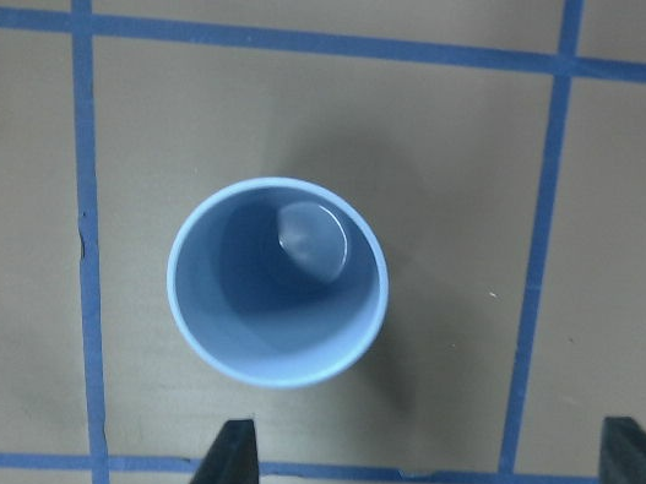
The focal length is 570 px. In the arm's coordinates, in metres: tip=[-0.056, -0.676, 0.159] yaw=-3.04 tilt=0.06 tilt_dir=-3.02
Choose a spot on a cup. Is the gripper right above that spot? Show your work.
Cup: at (276, 268)
Where the gripper would land: (395, 303)
Gap right in the picture ≈ -0.063 m
Gap up in the picture ≈ 0.021 m
Picture right, in the arm's axes = (cos(yaw), sin(yaw)) = (cos(-3.04), sin(-3.04)) = (-0.995, -0.101)
Picture up, in the arm's axes = (-sin(yaw), cos(yaw)) = (0.101, -0.995)
Move = gap right * picture right + gap up * picture up = -0.063 * (-0.995, -0.101) + 0.021 * (0.101, -0.995) = (0.065, -0.015) m
New position = tip + move = (-0.056, -0.676) + (0.065, -0.015) = (0.009, -0.691) m
Length of the move = sqrt(0.065^2 + (-0.015)^2) = 0.067 m
Lined up (within 0.02 m)? 0.067 >= 0.02, so no
